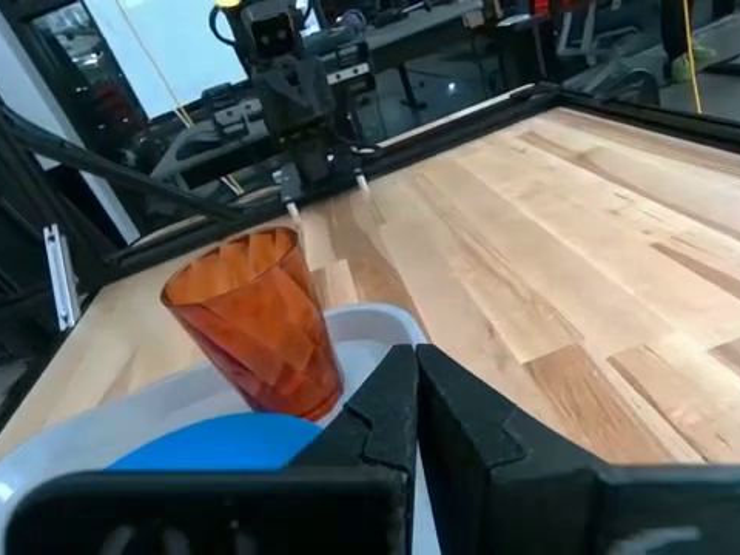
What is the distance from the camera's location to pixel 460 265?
43.9 centimetres

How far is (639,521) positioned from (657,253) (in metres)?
0.38

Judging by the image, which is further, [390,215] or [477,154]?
[477,154]

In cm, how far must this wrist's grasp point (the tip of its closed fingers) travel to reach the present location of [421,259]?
36.5

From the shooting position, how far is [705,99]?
2837 millimetres

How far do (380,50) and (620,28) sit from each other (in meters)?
2.99

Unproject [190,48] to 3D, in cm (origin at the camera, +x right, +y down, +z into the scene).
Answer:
(-106.5, -135.8, 297.4)

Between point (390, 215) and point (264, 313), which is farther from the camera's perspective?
point (390, 215)

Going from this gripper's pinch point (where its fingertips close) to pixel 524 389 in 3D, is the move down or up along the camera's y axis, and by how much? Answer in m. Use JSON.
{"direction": "down", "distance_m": 0.047}

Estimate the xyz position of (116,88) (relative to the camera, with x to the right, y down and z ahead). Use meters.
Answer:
(-1.521, -1.132, 3.002)

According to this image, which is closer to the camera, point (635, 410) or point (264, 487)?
point (264, 487)

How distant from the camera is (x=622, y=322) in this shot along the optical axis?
1.028 ft

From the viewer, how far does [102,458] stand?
1.215ft

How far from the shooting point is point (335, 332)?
1.302 feet

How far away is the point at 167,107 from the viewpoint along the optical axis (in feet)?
10.09

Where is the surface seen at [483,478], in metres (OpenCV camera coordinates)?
(0.014, 0.025, 0.061)

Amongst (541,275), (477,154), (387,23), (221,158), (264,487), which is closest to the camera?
(264,487)

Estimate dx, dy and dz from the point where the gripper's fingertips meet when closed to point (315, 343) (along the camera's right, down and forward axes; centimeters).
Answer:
(-4.5, 2.1, 20.1)

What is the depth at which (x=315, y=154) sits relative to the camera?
0.71 metres

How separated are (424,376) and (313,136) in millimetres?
653

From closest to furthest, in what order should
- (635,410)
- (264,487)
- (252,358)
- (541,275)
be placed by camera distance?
1. (264,487)
2. (635,410)
3. (252,358)
4. (541,275)

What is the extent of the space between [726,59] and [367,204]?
140.45 inches

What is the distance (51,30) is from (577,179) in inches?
129.71

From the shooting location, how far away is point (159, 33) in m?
2.89

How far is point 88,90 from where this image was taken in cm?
296.0

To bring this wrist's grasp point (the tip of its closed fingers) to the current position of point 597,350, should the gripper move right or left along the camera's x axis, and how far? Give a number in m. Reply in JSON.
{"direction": "right", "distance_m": 0.126}
